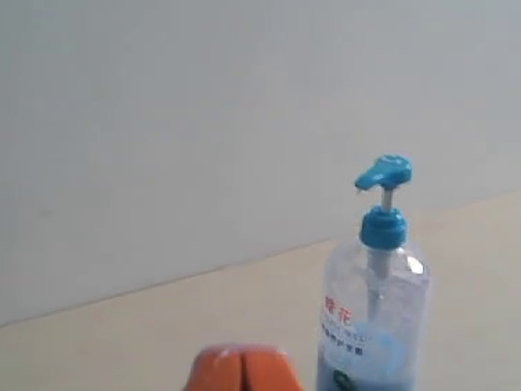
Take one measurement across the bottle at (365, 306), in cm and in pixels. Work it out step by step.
Real size: about 7.7 cm
Edges: (323, 302), (424, 312)
Size in pixels = sqrt((424 - 323)^2 + (312 - 302)^2) = 101 px
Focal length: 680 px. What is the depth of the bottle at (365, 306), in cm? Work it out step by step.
Distance = focal length * real size / size in pixels = 680 * 7.7 / 101 = 51.8 cm
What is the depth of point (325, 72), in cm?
76.2
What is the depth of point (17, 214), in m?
0.68
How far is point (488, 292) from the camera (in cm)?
79.6
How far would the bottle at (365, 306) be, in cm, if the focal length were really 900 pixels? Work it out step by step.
Distance = focal length * real size / size in pixels = 900 * 7.7 / 101 = 68.6 cm
